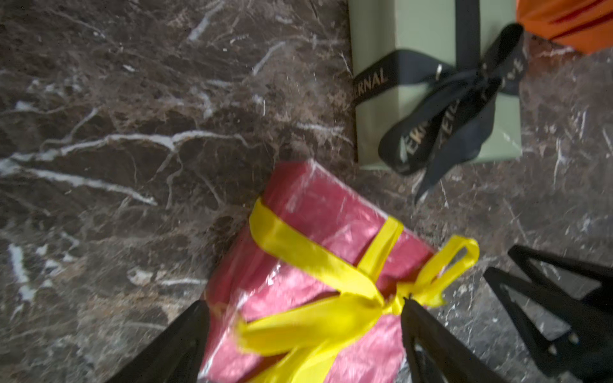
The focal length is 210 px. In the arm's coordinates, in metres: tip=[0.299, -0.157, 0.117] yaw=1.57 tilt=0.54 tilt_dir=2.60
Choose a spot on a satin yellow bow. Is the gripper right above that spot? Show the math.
Satin yellow bow: at (315, 321)
Going straight down, the gripper lands at: (287, 282)
Offset right in the picture ~ 0.016 m
Offset up in the picture ~ -0.024 m
Picture right, in the arm's axes = (cos(yaw), sin(yaw)) = (cos(1.57), sin(1.57)) = (0.001, 1.000)
Picture up, in the arm's axes = (-sin(yaw), cos(yaw)) = (-1.000, 0.001)
Move = offset right * picture right + offset up * picture up = 0.016 * (0.001, 1.000) + (-0.024) * (-1.000, 0.001) = (0.024, 0.016) m
New position = tip + move = (0.299, -0.157) + (0.024, 0.016) = (0.323, -0.141) m
Length of the move = sqrt(0.024**2 + 0.016**2) = 0.029 m
Lined up (within 0.02 m)? 0.029 >= 0.02, so no
